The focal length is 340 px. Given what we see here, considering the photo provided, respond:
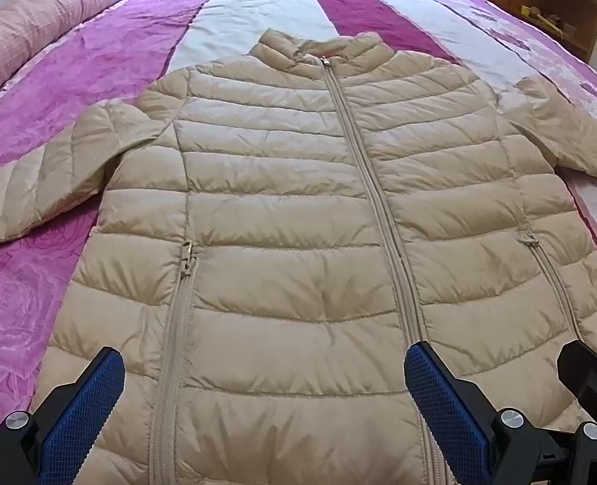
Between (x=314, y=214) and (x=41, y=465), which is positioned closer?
(x=41, y=465)

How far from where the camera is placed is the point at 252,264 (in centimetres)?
20.3

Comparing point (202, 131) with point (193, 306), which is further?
point (202, 131)

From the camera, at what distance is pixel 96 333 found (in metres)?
0.167

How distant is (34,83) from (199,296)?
0.661m

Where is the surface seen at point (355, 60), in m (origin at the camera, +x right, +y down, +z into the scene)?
(0.076, -0.229, 0.382)

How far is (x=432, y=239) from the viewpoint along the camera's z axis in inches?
8.46

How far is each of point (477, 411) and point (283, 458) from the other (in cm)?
9.5

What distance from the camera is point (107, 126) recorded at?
0.917ft

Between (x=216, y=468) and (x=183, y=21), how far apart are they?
79.3 centimetres

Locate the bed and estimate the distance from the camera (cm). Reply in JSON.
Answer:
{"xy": [6, 301], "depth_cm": 19.1}

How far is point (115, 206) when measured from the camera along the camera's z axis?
0.757ft

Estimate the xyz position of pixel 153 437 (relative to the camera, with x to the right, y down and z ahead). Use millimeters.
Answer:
(-69, 95, 134)

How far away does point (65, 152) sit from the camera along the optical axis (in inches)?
10.70

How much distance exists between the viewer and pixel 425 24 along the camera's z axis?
591mm

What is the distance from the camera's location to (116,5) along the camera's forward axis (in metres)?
0.947

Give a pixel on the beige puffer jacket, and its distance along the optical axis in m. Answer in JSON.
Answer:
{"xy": [291, 245], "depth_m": 0.212}

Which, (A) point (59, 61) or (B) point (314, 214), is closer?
(B) point (314, 214)

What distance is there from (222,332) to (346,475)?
0.097 meters
